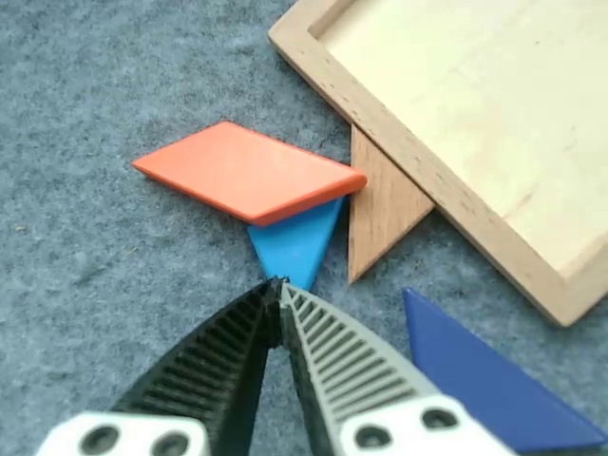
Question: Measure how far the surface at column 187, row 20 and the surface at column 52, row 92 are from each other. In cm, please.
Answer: 5.4 cm

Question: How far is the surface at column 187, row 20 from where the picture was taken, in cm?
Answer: 14.4 cm

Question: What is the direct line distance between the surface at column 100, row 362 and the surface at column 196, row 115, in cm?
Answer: 8.6 cm

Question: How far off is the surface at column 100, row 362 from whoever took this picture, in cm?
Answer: 14.0 cm

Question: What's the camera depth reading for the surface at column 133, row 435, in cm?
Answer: 6.9 cm

